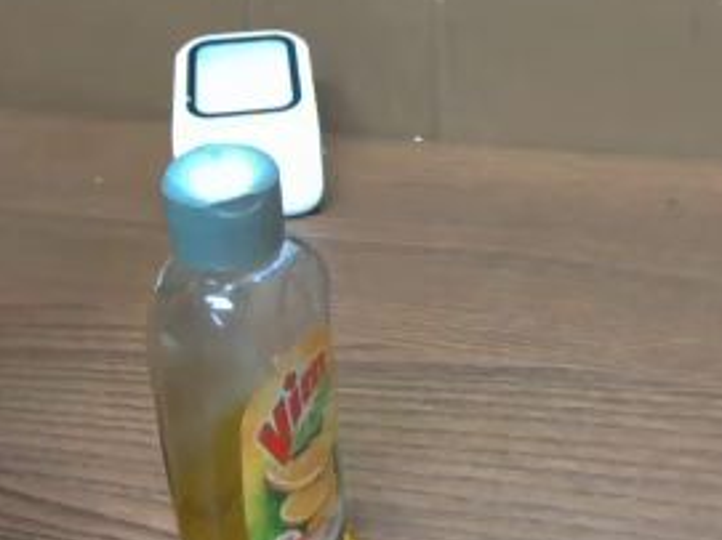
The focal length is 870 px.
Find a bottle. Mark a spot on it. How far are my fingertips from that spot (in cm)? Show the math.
Where the fingertips would meet: pixel (413, 499), depth: about 9.5 cm
Bottle: pixel (243, 363), depth: about 23.4 cm
Forward = object depth - fingertip depth = 23.4 - 9.5 = 13.9 cm
Right of the fingertips: about -4.6 cm
Down from the fingertips: about 1.4 cm
Distance = sqrt(forward^2 + right^2 + down^2) = sqrt(13.9^2 + (-4.6)^2 + 1.4^2) = 14.7 cm
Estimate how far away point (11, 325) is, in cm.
45.0
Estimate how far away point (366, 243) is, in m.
0.52
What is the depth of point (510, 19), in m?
0.60
